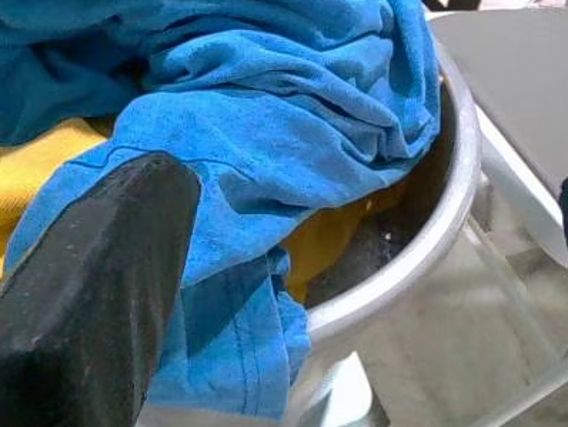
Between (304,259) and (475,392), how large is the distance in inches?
27.11

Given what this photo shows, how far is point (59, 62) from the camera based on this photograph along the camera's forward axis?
25.7cm

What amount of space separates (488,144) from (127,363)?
563mm

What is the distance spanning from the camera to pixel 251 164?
0.212 m

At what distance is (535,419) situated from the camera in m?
0.855

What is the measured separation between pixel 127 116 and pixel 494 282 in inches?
35.24

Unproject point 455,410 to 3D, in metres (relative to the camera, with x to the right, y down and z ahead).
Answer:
(0.262, 0.298, 0.866)

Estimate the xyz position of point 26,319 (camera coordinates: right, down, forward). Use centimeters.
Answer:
(-2.7, 1.1, 6.3)

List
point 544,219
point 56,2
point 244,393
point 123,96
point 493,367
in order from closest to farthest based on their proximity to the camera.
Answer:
point 244,393 < point 56,2 < point 123,96 < point 544,219 < point 493,367

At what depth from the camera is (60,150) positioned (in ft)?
0.821

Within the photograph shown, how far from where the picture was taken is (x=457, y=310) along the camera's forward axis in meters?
0.956

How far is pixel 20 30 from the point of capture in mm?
244

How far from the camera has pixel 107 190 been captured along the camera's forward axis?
8.2 cm

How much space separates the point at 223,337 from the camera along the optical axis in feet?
0.680

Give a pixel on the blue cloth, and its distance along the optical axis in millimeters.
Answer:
[236,76], 233 millimeters

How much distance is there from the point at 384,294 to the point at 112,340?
7.35 inches

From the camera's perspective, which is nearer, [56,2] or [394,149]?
[56,2]

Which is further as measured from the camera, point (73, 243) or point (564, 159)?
point (564, 159)
